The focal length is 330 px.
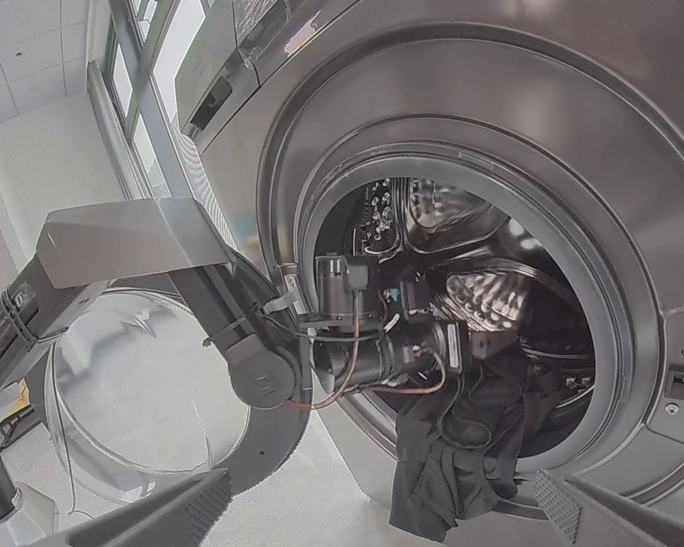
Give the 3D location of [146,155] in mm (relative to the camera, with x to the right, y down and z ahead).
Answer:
(-2061, -1266, 3150)

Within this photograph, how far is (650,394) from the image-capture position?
5.39 inches

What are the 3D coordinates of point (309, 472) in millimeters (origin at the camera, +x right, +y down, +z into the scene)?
(-91, 500, 742)

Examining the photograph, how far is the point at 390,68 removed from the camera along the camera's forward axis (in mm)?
181

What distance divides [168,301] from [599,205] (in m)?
0.412

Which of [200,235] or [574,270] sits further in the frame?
[200,235]

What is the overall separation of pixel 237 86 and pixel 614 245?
1.071ft

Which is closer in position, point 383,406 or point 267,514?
point 383,406

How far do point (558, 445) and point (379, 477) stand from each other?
1.223 ft

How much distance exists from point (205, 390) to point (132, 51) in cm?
310.5

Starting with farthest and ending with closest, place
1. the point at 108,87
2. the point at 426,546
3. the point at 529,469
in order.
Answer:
the point at 108,87
the point at 426,546
the point at 529,469

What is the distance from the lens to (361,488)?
0.604 metres

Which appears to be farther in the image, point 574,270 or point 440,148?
point 440,148

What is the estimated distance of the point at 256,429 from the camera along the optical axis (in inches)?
16.56

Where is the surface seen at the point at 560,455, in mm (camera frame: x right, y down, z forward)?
(175, 145, 205)

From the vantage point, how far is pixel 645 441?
0.474 feet

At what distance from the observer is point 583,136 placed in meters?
0.123

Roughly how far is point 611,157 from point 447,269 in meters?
0.478

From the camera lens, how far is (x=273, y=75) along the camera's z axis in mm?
248

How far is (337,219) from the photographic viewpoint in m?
0.316

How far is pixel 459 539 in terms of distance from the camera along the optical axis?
15.45 inches

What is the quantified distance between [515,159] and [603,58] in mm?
67

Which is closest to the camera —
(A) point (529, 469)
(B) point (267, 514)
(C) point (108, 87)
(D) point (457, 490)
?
(A) point (529, 469)
